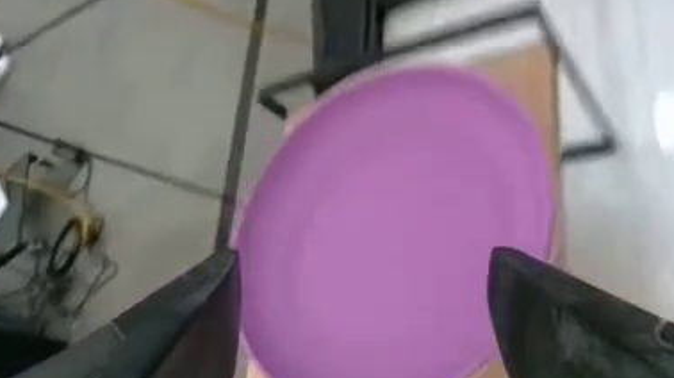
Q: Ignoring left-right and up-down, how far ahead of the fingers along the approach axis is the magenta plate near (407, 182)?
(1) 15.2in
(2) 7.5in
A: (2)
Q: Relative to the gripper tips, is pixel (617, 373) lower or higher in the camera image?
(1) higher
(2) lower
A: (2)
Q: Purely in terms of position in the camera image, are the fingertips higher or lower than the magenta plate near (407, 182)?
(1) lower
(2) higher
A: (1)
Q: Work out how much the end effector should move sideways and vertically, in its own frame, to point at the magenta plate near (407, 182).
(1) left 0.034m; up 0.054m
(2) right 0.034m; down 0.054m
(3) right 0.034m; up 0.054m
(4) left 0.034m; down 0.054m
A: (2)
